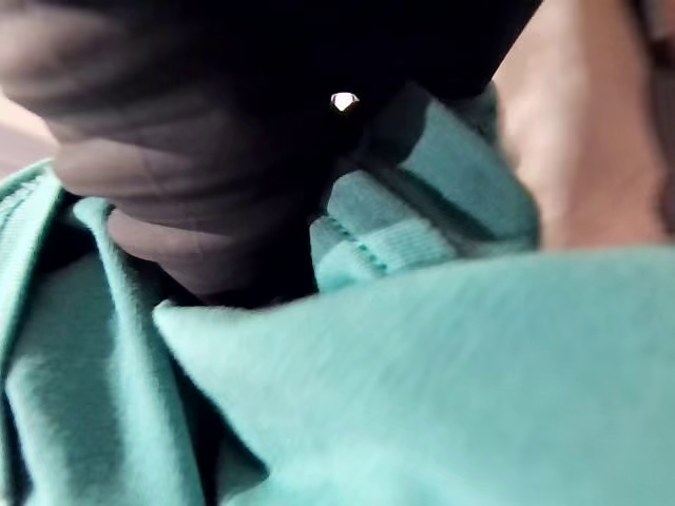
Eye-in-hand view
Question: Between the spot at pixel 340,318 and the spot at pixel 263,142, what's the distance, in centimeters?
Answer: about 3 centimeters

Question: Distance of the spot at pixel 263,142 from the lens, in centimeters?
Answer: about 5 centimeters

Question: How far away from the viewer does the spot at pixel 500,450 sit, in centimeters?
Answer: about 4 centimeters

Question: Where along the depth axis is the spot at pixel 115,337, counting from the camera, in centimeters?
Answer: about 7 centimeters

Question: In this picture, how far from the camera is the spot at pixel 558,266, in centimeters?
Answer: about 5 centimeters

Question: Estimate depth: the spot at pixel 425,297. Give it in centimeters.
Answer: about 5 centimeters

